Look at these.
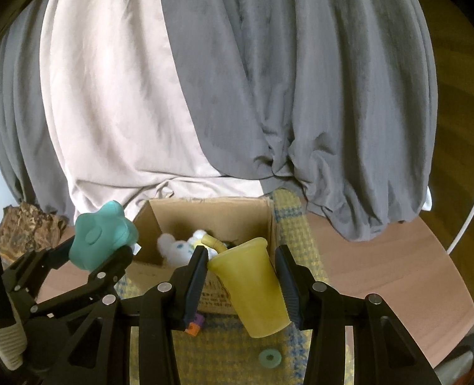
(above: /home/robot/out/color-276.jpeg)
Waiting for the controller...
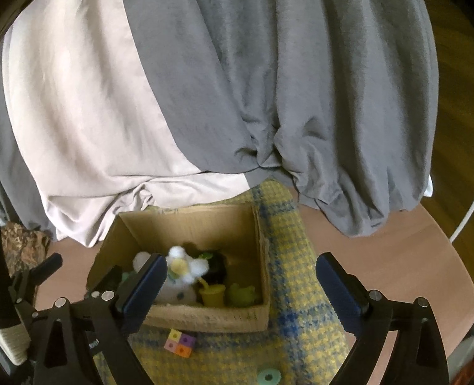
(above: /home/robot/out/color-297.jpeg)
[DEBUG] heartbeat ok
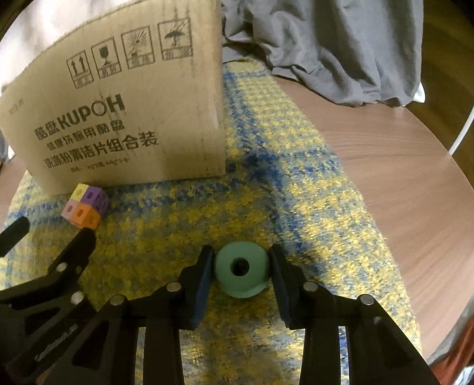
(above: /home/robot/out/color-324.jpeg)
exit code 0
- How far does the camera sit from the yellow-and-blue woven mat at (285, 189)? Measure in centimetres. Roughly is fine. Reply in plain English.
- Around 17 cm.
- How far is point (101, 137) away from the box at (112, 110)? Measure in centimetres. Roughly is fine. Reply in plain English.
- My estimate is 3 cm.
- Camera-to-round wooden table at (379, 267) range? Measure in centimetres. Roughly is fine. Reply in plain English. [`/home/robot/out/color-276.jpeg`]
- The depth is 33 cm.
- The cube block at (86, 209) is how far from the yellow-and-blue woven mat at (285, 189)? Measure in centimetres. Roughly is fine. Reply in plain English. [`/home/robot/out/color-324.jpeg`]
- I get 18 cm.
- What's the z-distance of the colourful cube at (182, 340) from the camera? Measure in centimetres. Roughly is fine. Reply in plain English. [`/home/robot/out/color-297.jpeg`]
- About 23 cm.
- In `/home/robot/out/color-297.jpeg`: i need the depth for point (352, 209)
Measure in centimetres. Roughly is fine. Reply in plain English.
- Close to 38 cm.
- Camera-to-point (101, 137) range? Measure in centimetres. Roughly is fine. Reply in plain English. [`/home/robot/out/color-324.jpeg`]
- I'd estimate 12 cm.
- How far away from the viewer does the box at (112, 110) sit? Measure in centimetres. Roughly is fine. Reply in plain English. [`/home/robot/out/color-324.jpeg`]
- It's about 10 cm away.
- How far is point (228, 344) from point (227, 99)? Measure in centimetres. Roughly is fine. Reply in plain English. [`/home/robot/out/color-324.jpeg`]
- approx 30 cm
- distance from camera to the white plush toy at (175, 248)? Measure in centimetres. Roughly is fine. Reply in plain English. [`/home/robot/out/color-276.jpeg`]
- Roughly 29 cm.
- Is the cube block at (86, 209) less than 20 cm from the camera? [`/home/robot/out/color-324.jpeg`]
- Yes.
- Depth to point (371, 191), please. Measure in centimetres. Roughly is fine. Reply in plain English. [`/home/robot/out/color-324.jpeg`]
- Point (371, 191) sits about 17 cm away.
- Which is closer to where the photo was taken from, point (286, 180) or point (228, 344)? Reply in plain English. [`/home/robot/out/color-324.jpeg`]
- The nearer one is point (228, 344).
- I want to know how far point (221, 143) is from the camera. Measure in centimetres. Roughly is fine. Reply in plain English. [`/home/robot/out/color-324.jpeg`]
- It's about 14 cm away.
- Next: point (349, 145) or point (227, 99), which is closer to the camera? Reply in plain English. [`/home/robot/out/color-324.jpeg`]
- Point (349, 145) is the nearer one.
